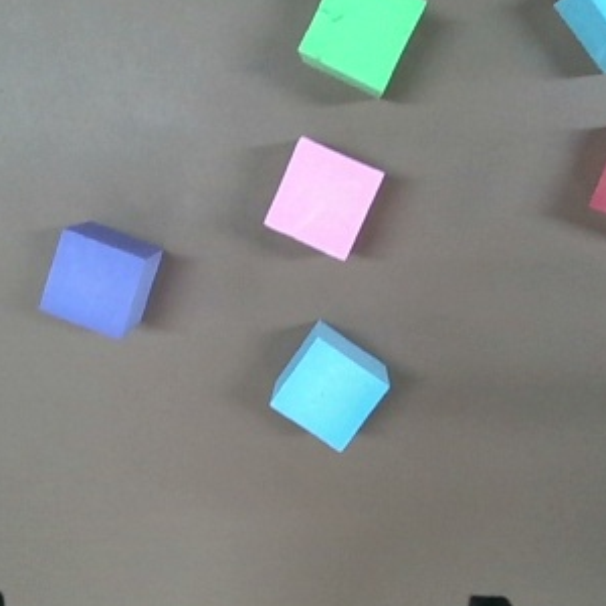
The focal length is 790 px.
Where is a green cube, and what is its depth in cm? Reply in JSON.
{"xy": [362, 27], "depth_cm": 48.2}
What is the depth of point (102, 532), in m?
0.638
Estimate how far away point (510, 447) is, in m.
0.603
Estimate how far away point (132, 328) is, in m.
0.571
